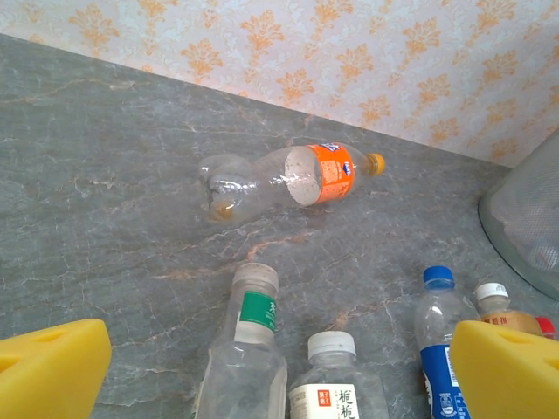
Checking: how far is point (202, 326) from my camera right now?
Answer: 29.7 cm.
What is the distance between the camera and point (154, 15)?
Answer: 43.9 cm.
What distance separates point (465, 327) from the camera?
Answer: 8.8 cm.
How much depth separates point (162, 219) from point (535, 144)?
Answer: 29.7 cm.
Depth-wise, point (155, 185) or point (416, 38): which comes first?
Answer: Point (155, 185).
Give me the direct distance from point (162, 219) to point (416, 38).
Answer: 42.1 cm.
